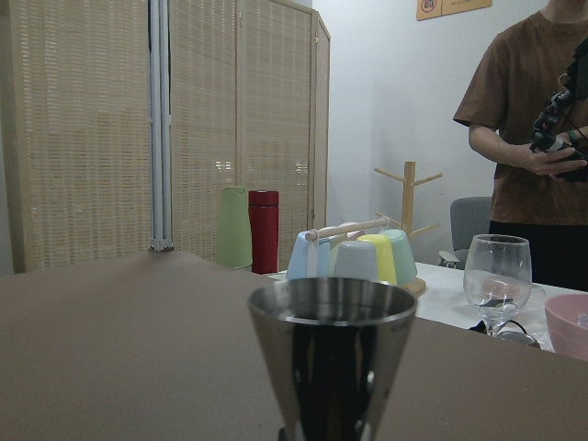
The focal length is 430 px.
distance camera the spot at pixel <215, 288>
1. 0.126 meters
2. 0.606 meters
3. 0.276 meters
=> 2. 0.606 meters
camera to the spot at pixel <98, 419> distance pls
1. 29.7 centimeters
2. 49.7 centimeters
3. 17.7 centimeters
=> 1. 29.7 centimeters
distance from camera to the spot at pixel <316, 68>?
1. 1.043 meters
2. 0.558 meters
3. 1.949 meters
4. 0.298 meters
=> 3. 1.949 meters
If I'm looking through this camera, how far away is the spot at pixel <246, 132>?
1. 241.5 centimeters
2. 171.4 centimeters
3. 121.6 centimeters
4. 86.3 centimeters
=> 2. 171.4 centimeters
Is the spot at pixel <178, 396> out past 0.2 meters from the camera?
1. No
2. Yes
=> 2. Yes
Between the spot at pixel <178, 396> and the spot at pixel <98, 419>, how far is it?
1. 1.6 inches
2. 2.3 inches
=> 2. 2.3 inches
